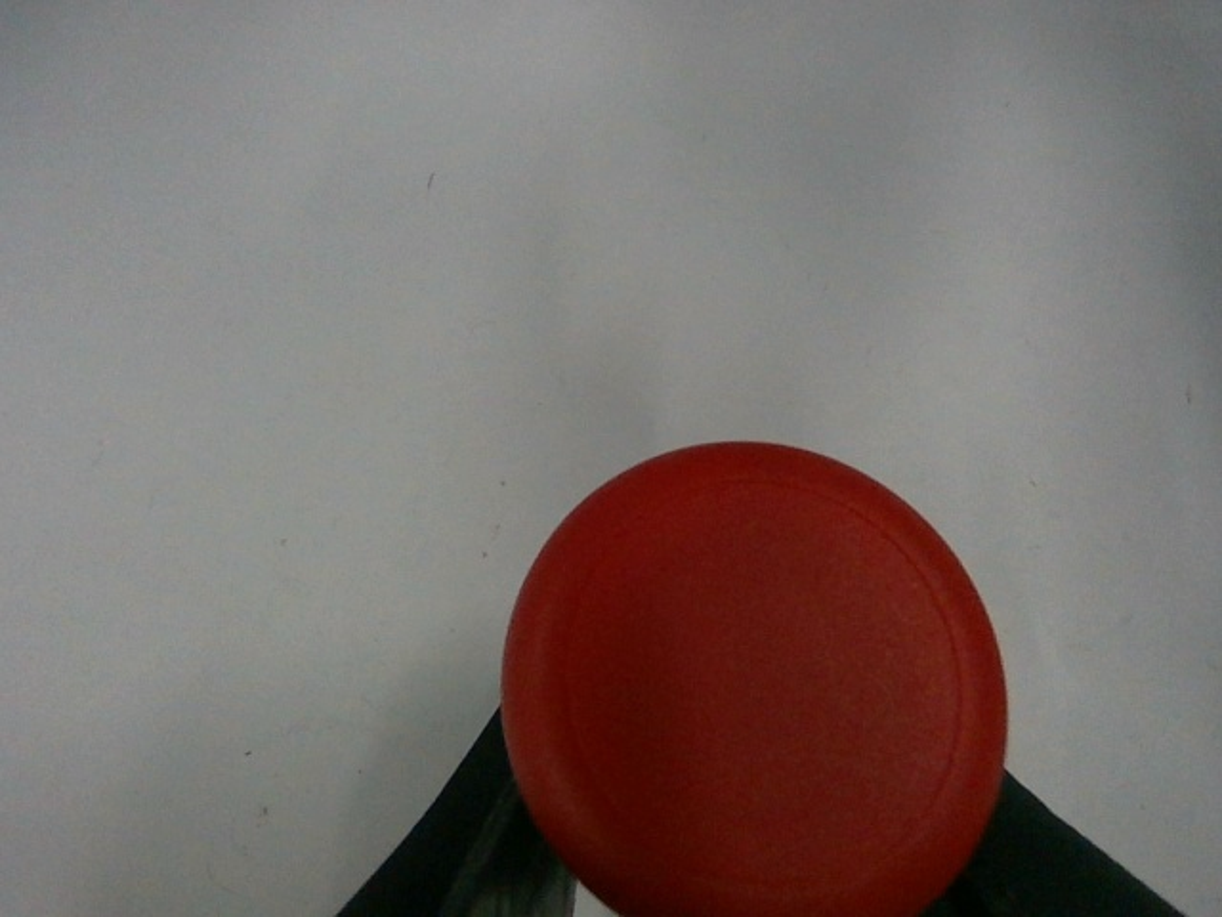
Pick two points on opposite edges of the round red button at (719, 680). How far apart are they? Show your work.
Physical size ≈ 4.0 cm
Opposite edges: (503, 680), (1003, 680)
Size in pixels = 1003 - 503 = 500 px
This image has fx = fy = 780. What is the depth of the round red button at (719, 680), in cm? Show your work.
Depth = focal length * physical size / size in pixels = 780 * 4.0 / 500 = 6.2 cm
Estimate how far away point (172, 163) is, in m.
0.18
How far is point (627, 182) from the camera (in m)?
0.17
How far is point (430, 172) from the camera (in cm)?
17.6
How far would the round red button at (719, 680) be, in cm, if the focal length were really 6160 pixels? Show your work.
Depth = focal length * physical size / size in pixels = 6160 * 4.0 / 500 = 49.3 cm
